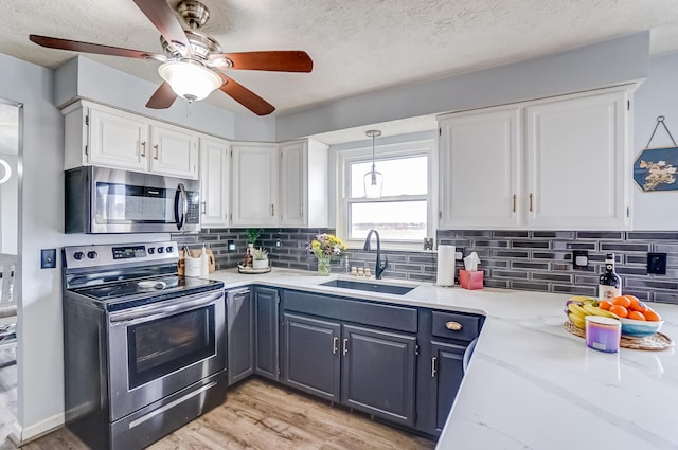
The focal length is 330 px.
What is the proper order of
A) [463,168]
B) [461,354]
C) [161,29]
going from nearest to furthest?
[161,29]
[461,354]
[463,168]

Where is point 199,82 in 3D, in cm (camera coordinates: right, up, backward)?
(-61, 63, -145)

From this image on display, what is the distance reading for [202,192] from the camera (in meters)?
2.83

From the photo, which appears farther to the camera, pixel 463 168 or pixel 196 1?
pixel 463 168

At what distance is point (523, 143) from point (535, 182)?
255 millimetres

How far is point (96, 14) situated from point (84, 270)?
1.58 meters

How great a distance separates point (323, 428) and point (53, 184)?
94.3 inches

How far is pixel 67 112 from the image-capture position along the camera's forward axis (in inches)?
85.9

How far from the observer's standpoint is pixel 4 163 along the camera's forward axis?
154 inches

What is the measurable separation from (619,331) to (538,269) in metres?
1.09

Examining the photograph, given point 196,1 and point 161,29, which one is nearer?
point 161,29

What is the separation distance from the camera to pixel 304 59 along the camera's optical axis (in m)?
1.33

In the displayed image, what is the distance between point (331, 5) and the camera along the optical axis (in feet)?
4.99

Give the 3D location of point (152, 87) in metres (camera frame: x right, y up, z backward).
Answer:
(-1.34, 0.98, -2.36)

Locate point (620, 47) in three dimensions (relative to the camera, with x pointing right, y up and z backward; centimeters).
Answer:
(150, 95, -176)

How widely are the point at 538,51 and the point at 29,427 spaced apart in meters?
3.82

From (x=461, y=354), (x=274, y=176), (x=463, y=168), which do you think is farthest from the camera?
(x=274, y=176)

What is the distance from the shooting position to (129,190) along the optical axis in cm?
227

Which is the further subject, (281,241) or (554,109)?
(281,241)

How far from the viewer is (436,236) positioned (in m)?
2.64

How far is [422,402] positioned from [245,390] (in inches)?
55.4

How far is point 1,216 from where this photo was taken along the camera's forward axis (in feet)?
14.1

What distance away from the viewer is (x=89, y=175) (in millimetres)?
2068
